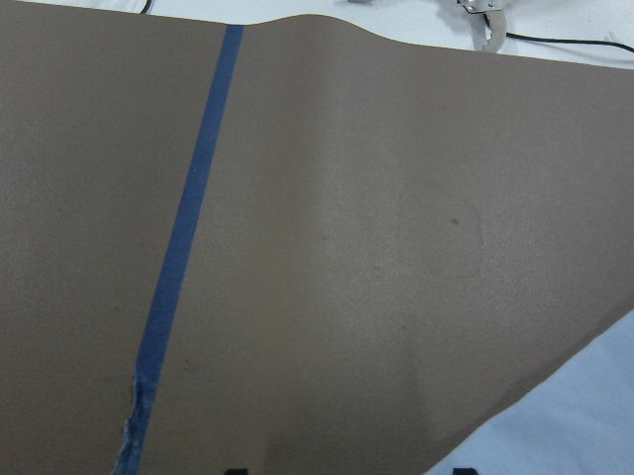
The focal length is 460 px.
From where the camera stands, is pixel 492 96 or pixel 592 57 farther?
pixel 592 57

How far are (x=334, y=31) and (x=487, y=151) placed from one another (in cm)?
11.3

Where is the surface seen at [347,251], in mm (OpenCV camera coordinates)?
(13, 5, 201)

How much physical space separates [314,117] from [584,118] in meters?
0.15

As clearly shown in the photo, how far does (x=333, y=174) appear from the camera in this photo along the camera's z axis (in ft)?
0.72

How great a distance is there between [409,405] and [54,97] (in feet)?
0.73

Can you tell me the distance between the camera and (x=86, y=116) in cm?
22.8

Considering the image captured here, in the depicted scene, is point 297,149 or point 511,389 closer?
point 511,389

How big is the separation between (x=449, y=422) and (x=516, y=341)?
0.04 meters

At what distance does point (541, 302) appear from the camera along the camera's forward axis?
7.73 inches

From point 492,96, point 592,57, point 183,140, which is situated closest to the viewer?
point 183,140

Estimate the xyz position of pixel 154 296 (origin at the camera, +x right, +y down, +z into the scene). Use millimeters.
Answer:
(-66, 23, 187)

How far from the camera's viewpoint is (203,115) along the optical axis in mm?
233

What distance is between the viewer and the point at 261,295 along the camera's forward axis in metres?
0.19

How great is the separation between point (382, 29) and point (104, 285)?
1.166 ft

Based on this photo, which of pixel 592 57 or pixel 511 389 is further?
pixel 592 57

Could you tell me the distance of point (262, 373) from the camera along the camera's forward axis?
0.17 m

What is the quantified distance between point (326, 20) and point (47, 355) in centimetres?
22.4

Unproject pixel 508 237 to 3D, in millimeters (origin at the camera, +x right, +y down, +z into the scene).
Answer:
(87, -2, 210)

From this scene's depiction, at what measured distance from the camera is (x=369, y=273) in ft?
0.65

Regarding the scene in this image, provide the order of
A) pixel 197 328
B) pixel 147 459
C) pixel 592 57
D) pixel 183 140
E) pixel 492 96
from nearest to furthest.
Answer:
pixel 147 459 < pixel 197 328 < pixel 183 140 < pixel 492 96 < pixel 592 57

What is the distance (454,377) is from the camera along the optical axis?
17.9cm

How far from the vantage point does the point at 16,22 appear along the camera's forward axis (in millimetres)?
256
